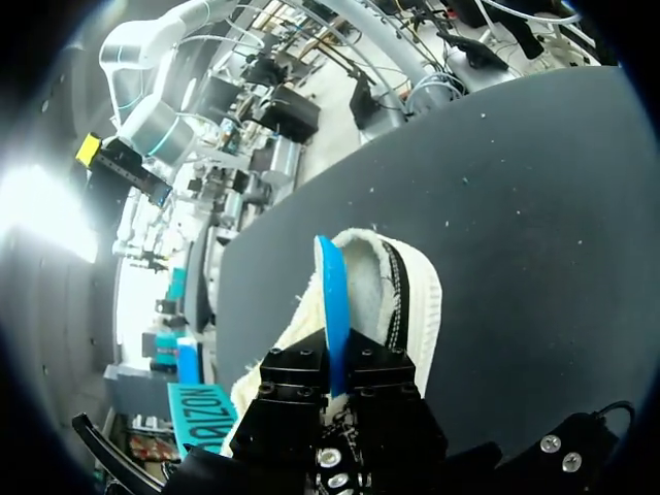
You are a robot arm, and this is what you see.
**Give me the depth of the spot at pixel (496, 245).**
0.108 m

**What's the distance from my viewpoint to the spot at pixel (397, 113)?**
0.762 m

**Length of the straight line joining the spot at pixel (434, 273) and the spot at pixel (496, 245)?**
0.045 m

**Please report the distance between the lens and the spot at pixel (207, 367).**
1.010 m

**Tell me how far into the scene the spot at pixel (180, 349) sits, measured from the camera.**
1.013 m

**I'd like to know which is nearer the camera: the spot at pixel (388, 294) or the spot at pixel (209, 316).**
The spot at pixel (388, 294)

**depth of the spot at pixel (434, 273)**
0.128 m

**how far apart the spot at pixel (397, 113) and the spot at pixel (388, 294)**
0.922 m

